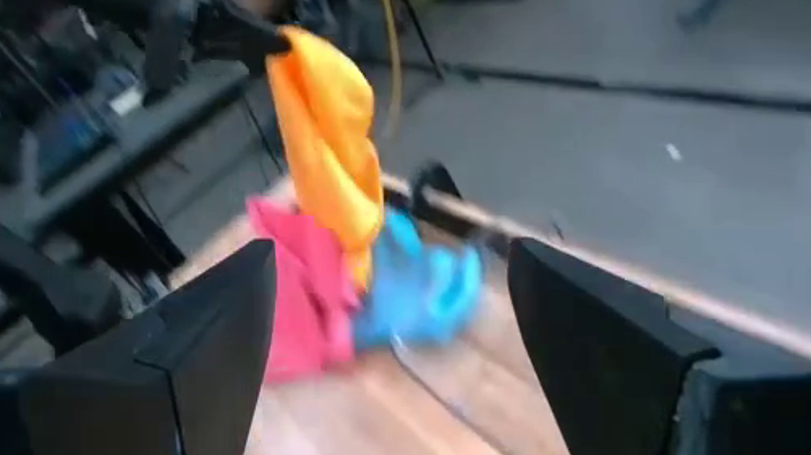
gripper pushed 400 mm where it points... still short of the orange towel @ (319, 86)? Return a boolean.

False

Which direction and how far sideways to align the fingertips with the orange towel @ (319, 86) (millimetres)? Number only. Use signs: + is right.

-34

